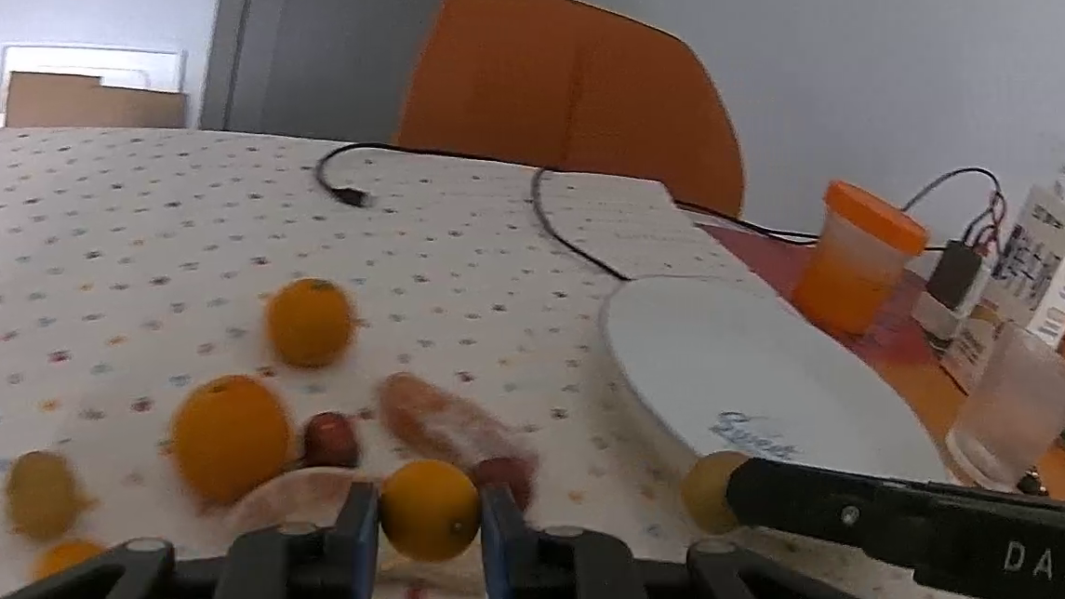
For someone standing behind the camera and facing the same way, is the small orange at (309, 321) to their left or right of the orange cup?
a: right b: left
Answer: b
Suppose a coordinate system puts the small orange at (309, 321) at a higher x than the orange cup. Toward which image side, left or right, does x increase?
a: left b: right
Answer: a
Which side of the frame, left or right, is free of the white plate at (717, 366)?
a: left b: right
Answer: a
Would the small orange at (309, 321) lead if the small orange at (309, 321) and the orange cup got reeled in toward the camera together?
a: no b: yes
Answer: b
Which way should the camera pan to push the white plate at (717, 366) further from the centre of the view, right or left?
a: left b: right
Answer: a
